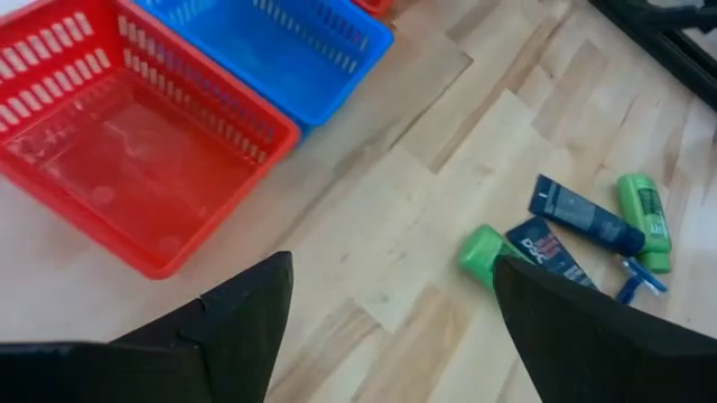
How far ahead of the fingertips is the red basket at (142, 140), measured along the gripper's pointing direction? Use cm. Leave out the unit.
15
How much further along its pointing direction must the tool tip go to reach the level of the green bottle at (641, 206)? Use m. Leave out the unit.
0.23
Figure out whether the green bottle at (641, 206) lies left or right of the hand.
right
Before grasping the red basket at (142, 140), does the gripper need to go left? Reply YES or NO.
YES
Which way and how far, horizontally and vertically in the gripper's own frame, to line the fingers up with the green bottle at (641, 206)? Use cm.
26 to the right; 7 down
